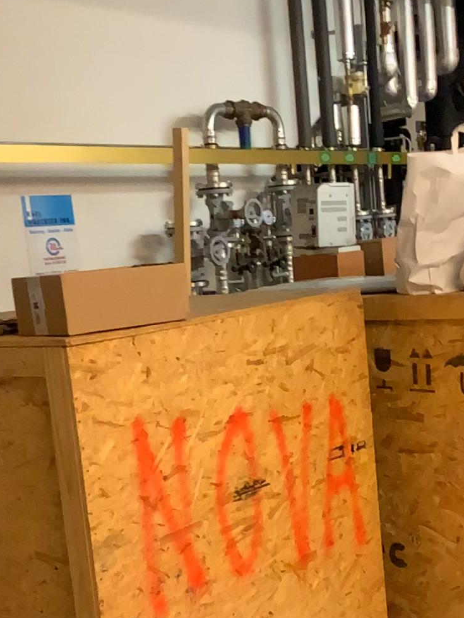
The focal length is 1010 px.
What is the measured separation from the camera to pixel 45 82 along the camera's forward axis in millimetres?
4022

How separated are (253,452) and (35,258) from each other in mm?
1919

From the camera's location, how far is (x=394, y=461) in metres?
2.81

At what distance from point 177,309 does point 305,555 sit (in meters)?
0.76

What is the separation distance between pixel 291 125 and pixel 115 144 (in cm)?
104

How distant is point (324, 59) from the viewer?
4.98 meters

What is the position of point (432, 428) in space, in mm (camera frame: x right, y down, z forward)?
(555, 329, 2740)

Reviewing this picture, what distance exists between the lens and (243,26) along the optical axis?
16.3 ft

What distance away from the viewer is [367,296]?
2727 millimetres

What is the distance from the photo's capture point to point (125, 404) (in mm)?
1984

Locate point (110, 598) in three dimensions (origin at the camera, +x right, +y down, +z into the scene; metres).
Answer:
(-0.24, 0.57, 1.96)

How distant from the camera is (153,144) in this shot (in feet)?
14.4

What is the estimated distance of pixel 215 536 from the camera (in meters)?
2.21

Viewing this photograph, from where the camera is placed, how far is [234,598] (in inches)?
88.7

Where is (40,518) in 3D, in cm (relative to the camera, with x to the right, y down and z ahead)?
(-39, 43, 205)
